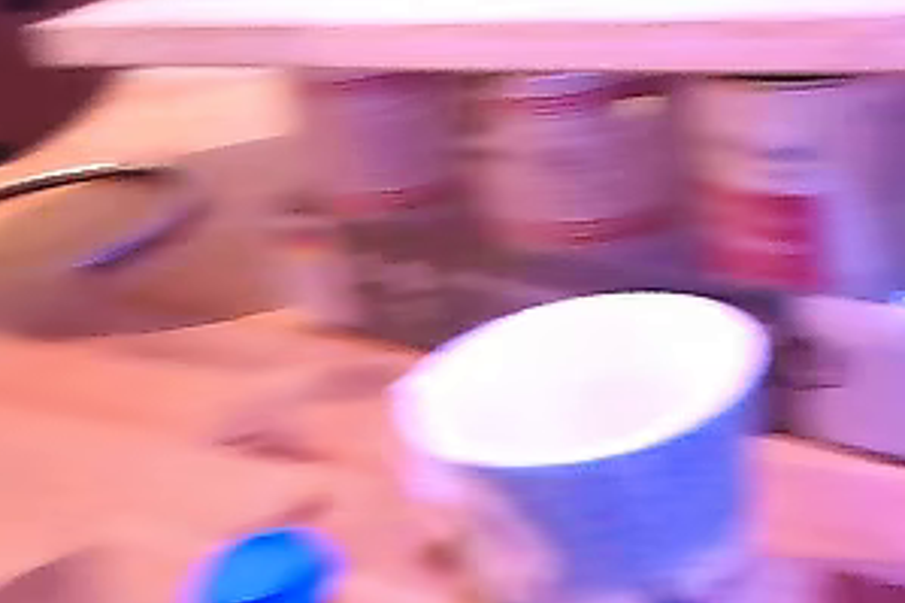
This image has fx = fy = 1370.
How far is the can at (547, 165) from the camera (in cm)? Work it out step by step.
Physical size ≈ 7.7 cm
Edges: (473, 165), (676, 165)
Apparent size = 676 − 473 = 203 px
Distance from the camera = focal length × physical size / apparent size = 1370 × 7.7 / 203 = 52.0 cm
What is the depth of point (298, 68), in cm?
49.5
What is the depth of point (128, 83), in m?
1.079
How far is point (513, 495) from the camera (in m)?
0.334
